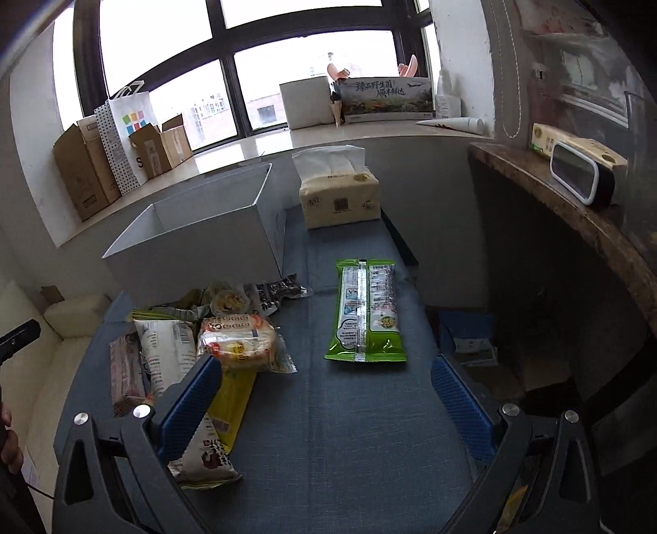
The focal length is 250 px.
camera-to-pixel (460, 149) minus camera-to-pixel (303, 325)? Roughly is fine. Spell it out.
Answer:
Seven inches.
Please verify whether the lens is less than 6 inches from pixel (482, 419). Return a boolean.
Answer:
True
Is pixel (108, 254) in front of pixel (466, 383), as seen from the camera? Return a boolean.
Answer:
False
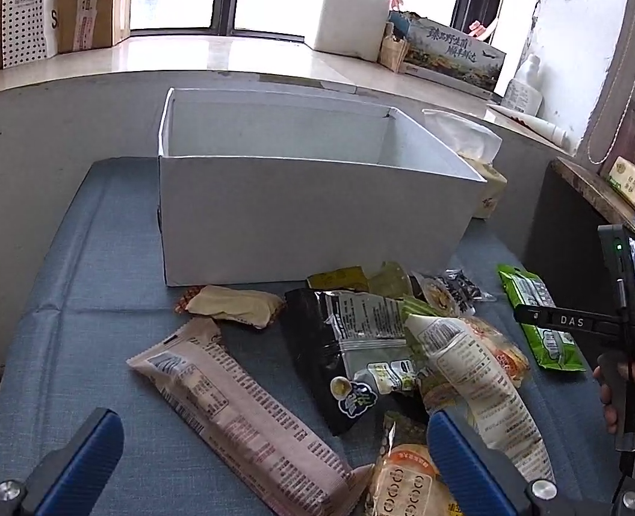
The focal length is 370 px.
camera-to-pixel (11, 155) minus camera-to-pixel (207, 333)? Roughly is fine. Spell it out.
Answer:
Six inches.
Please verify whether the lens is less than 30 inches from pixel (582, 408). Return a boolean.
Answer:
True
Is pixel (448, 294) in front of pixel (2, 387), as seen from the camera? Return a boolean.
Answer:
False
